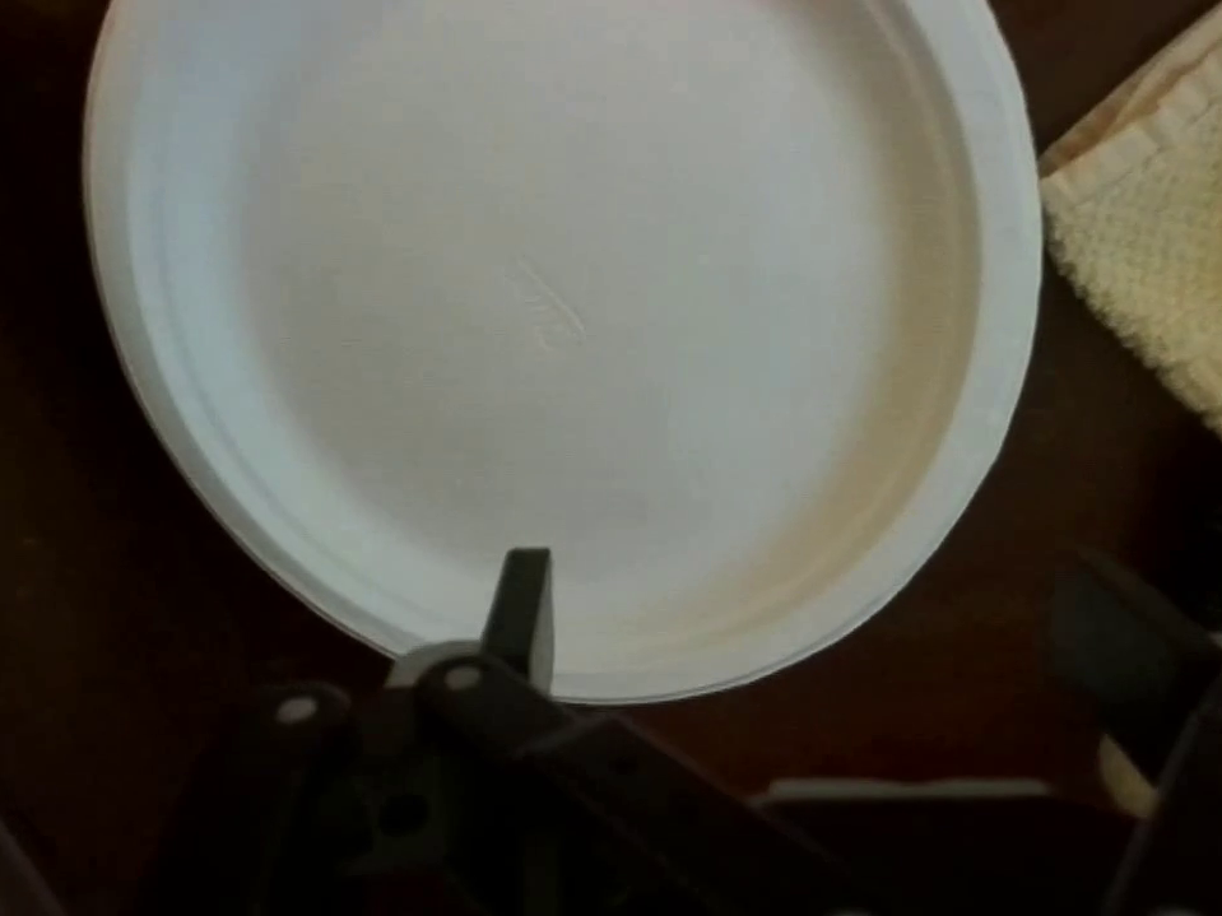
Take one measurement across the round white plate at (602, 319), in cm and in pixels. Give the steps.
Physical size ~ 25.5 cm
Edges: (117, 352), (1030, 352)
Size in pixels = 1030 - 117 = 913 px
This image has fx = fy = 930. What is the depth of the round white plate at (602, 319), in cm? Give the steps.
Depth = focal length * physical size / size in pixels = 930 * 25.5 / 913 = 26.0 cm
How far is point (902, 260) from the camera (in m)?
0.242
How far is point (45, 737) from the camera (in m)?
0.255
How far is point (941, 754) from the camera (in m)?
0.319
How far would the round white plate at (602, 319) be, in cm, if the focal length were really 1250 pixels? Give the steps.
Depth = focal length * physical size / size in pixels = 1250 * 25.5 / 913 = 34.9 cm
